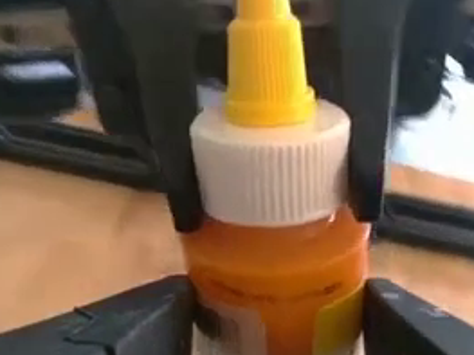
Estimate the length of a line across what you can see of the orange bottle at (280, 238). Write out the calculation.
Actual size ≈ 3.1 cm
Edge pixels: (182, 238), (366, 238)
Apparent size = 366 − 182 = 184 px
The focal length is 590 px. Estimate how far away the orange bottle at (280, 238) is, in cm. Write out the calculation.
Distance = focal length × actual size ÷ apparent size = 590 × 3.1 ÷ 184 = 9.9 cm
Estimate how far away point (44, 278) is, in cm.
48.9
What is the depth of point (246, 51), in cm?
9.0
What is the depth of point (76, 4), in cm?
13.6
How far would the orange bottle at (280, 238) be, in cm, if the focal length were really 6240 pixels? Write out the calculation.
Distance = focal length × actual size ÷ apparent size = 6240 × 3.1 ÷ 184 = 105.1 cm
